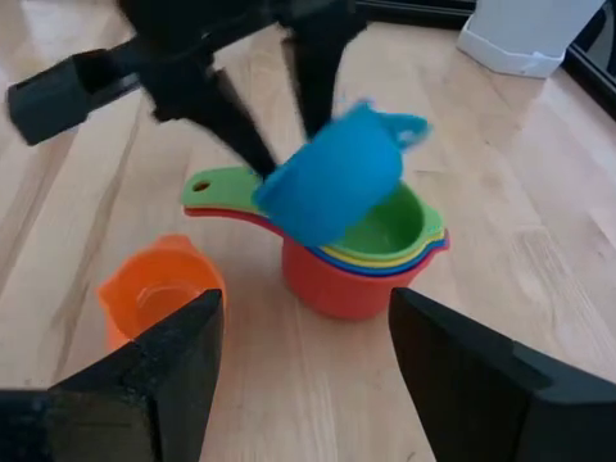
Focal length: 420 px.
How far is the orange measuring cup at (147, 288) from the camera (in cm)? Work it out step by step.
True span ≈ 5.8 cm
Edge pixels: (104, 306), (211, 263)
Span in pixels = √((211 − 104)² + (306 − 263)²) = 115 px
Distance from the camera = focal length × true span / span in pixels = 420 × 5.8 / 115 = 21.2 cm
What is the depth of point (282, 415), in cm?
20.7
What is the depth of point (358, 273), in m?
0.205
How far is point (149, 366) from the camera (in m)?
0.065
